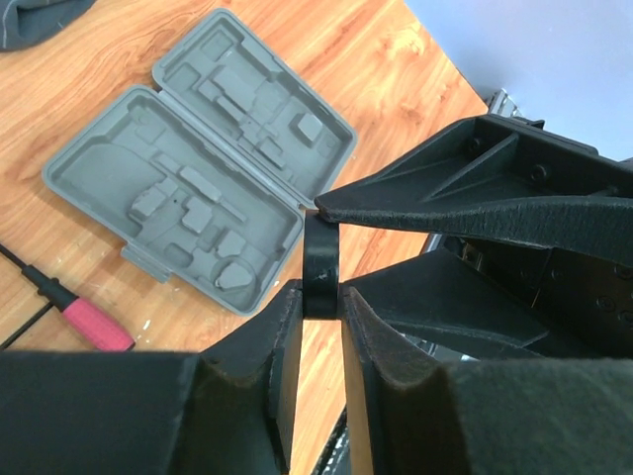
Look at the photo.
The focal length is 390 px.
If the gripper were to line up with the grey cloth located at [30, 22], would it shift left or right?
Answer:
Looks like left.
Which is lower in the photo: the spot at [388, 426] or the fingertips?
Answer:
The spot at [388, 426] is lower in the photo.
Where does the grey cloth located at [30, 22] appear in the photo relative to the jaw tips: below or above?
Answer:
The grey cloth located at [30, 22] appears above the jaw tips in the photo.
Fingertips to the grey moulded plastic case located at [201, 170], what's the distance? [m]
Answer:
The gap is 0.258 m.
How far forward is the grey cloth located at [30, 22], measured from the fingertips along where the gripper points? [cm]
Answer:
The grey cloth located at [30, 22]: 23.9 cm.
